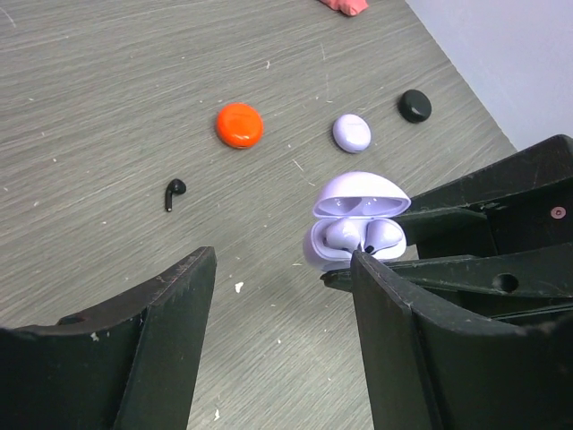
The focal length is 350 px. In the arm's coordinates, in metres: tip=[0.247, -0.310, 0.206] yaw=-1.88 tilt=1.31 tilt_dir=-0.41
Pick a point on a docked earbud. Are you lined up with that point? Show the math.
Docked earbud: pixel (382, 233)
Where the gripper would land if it went straight down: (205, 314)
Error right in the image: about 0.043 m
Error up in the image: about 0.011 m
Image right, in the arm's axes = (cos(yaw), sin(yaw)) = (cos(-1.88), sin(-1.88)) = (-0.304, -0.953)
Image up, in the arm's axes = (-sin(yaw), cos(yaw)) = (0.953, -0.304)
Move = error right * image right + error up * image up = 0.043 * (-0.304, -0.953) + 0.011 * (0.953, -0.304) = (-0.003, -0.044) m
New position = tip + move = (0.247, -0.310) + (-0.003, -0.044) = (0.244, -0.354) m
Distance to move = sqrt((-0.003)^2 + (-0.044)^2) = 0.044 m
Lined up (within 0.02 m)? 0.044 >= 0.02, so no
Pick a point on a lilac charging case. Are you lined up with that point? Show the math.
Lilac charging case: pixel (363, 197)
Where the gripper would land if it went straight down: (205, 314)
Error right in the image: about 0.029 m
Error up in the image: about 0.023 m
Image right, in the arm's axes = (cos(yaw), sin(yaw)) = (cos(-1.88), sin(-1.88)) = (-0.304, -0.953)
Image up, in the arm's axes = (-sin(yaw), cos(yaw)) = (0.953, -0.304)
Move = error right * image right + error up * image up = 0.029 * (-0.304, -0.953) + 0.023 * (0.953, -0.304) = (0.013, -0.035) m
New position = tip + move = (0.247, -0.310) + (0.013, -0.035) = (0.260, -0.345) m
Distance to move = sqrt(0.013^2 + (-0.035)^2) = 0.037 m
Lined up (within 0.02 m)? 0.037 >= 0.02, so no
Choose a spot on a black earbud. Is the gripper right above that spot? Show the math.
Black earbud: pixel (175, 187)
Where the gripper would land if it went straight down: (205, 314)
Error right in the image: about -0.040 m
Error up in the image: about 0.110 m
Image right, in the arm's axes = (cos(yaw), sin(yaw)) = (cos(-1.88), sin(-1.88)) = (-0.304, -0.953)
Image up, in the arm's axes = (-sin(yaw), cos(yaw)) = (0.953, -0.304)
Move = error right * image right + error up * image up = -0.040 * (-0.304, -0.953) + 0.110 * (0.953, -0.304) = (0.117, 0.005) m
New position = tip + move = (0.247, -0.310) + (0.117, 0.005) = (0.364, -0.305) m
Distance to move = sqrt(0.117^2 + 0.005^2) = 0.117 m
Lined up (within 0.02 m)? 0.117 >= 0.02, so no
